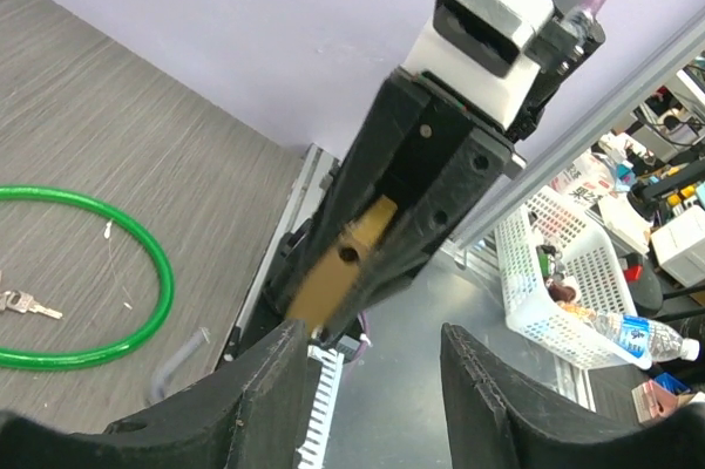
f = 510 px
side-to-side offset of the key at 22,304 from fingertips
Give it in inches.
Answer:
Left: 11.4 inches.
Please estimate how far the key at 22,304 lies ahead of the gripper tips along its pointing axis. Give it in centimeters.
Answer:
16.1 centimeters.
